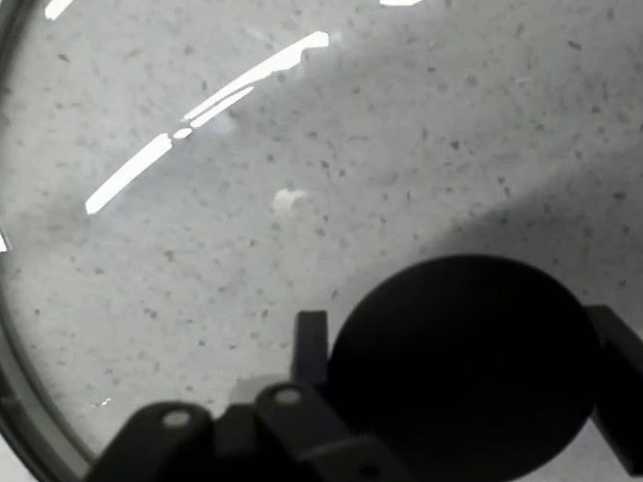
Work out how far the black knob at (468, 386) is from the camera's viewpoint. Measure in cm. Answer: 14.7 centimeters.
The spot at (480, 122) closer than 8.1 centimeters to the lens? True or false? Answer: false
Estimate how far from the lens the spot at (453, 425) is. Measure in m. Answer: Around 0.148 meters.
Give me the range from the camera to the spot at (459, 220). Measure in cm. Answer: Looks like 20.6 centimeters.
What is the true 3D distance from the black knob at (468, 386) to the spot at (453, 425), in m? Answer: roughly 0.009 meters
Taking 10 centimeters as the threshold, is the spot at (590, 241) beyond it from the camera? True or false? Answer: true
